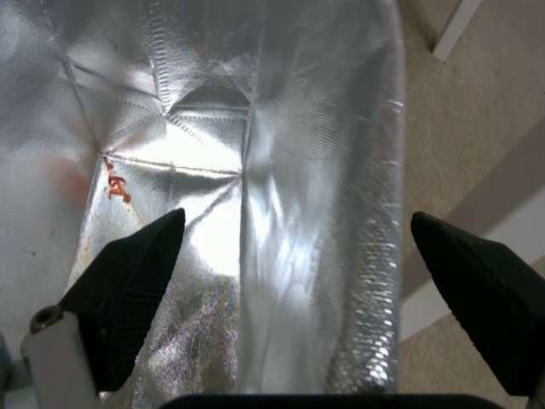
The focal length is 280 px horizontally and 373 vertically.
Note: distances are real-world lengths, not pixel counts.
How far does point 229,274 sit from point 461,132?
0.45m

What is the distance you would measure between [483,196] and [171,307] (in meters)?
0.28

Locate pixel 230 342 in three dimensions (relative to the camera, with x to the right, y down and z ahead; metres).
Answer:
(-0.044, 0.105, 0.286)

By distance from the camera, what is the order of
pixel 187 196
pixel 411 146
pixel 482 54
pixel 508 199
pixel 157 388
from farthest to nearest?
pixel 482 54 → pixel 411 146 → pixel 187 196 → pixel 157 388 → pixel 508 199

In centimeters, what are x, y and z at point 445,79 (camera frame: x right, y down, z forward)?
(35.1, -19.5, 55.0)

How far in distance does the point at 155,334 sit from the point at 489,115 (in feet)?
2.09

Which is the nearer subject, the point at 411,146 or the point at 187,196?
the point at 187,196

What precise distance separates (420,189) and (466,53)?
14.66 inches

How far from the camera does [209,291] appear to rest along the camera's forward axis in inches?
11.87

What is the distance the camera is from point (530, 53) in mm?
654

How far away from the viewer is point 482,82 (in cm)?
56.8

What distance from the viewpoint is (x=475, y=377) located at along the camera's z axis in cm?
30.1

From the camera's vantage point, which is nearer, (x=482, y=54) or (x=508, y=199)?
(x=508, y=199)

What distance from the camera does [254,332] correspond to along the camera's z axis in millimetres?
282

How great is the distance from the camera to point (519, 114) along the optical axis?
540 mm

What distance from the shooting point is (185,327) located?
0.927 feet

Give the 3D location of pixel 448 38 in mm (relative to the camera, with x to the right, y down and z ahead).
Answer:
(369, -266, 567)

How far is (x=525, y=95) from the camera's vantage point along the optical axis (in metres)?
0.57

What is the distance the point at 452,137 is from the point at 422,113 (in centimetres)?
5.8

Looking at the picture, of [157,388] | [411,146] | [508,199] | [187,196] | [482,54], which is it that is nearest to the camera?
[508,199]

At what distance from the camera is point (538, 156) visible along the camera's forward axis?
130 millimetres

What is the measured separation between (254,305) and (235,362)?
4.6 cm

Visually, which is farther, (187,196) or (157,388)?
(187,196)
